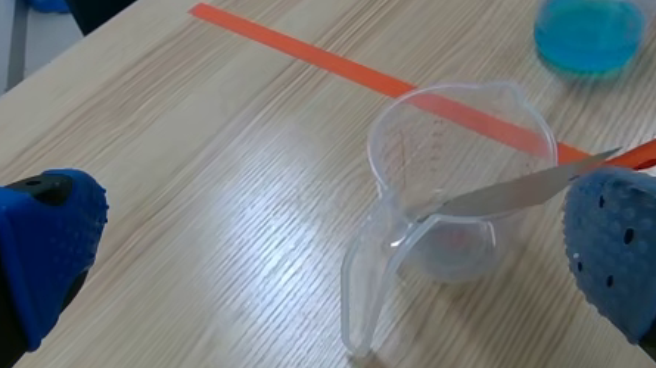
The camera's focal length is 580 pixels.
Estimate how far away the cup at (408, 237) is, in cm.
31.8
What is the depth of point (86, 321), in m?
0.353
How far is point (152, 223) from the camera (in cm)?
39.7
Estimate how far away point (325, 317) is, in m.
0.336
